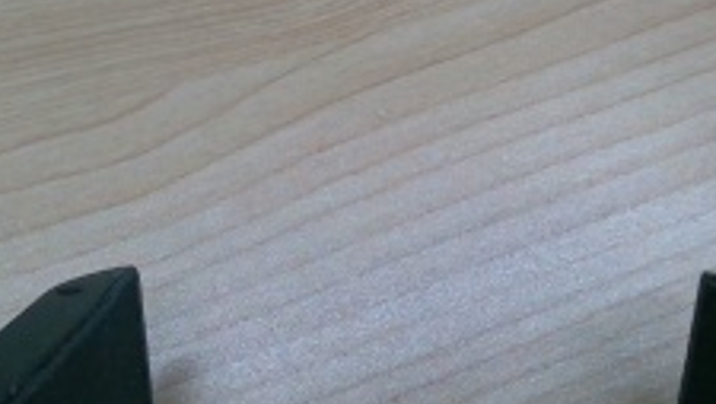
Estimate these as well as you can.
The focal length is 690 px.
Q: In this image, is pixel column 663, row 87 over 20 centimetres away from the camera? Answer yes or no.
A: No.
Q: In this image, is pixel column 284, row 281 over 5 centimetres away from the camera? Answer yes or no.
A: Yes.
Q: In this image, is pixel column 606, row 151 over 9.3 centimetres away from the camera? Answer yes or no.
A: Yes.
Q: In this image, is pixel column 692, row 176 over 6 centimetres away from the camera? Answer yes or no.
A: Yes.
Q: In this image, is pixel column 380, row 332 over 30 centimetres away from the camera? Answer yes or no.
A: No.
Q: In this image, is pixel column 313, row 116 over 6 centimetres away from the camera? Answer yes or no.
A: Yes.
